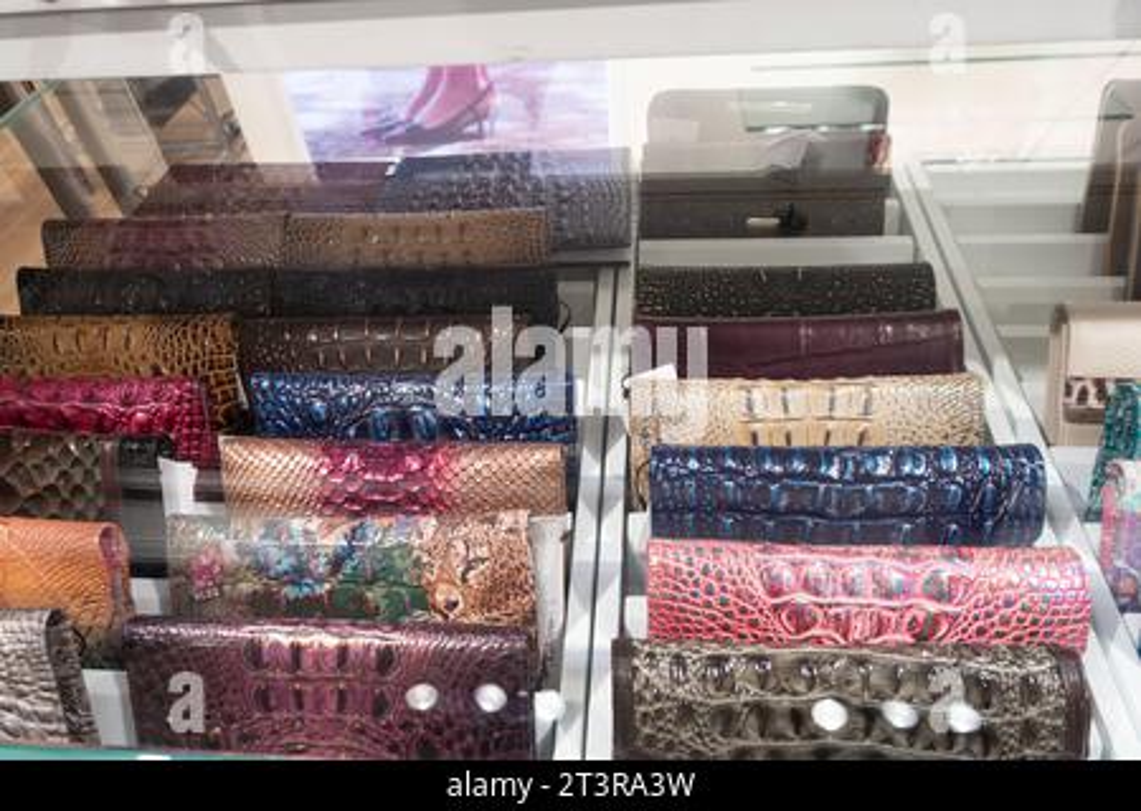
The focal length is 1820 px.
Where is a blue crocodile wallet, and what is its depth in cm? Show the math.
Location: (853, 492)
Edge pixels: (650, 492), (1040, 498)
Size in the image = sqrt((1040 - 650)^2 + (498 - 492)^2) = 390 px
True size: about 18.4 cm
Depth = focal length * true size / size in the image = 1820 * 18.4 / 390 = 85.9 cm
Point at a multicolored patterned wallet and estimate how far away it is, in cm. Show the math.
Location: (865, 596)
Edge pixels: (647, 591), (1089, 601)
Size in the image = sqrt((1089 - 647)^2 + (601 - 591)^2) = 442 px
True size: about 19.7 cm
Depth = focal length * true size / size in the image = 1820 * 19.7 / 442 = 81.1 cm
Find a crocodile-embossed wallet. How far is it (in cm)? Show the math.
Location: (850, 700)
Edge pixels: (617, 700), (1089, 705)
Size in the image = sqrt((1089 - 617)^2 + (705 - 700)^2) = 472 px
True size: about 20.0 cm
Depth = focal length * true size / size in the image = 1820 * 20.0 / 472 = 77.1 cm
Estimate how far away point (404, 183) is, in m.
1.139
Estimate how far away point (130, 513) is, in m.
0.912
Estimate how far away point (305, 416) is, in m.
0.938
